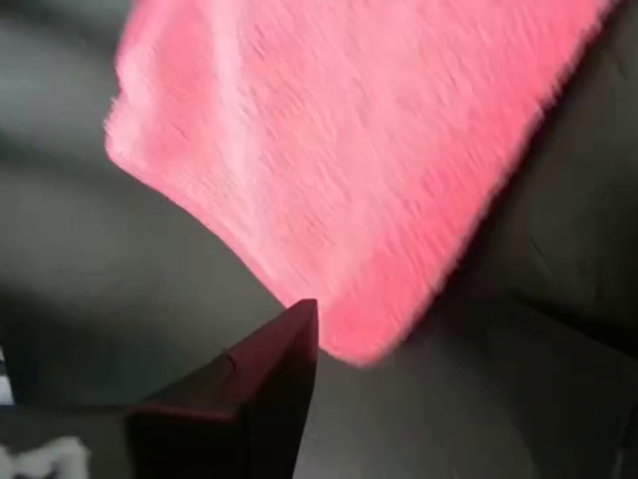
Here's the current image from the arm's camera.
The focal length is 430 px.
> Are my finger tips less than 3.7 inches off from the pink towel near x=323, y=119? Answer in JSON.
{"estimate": true}
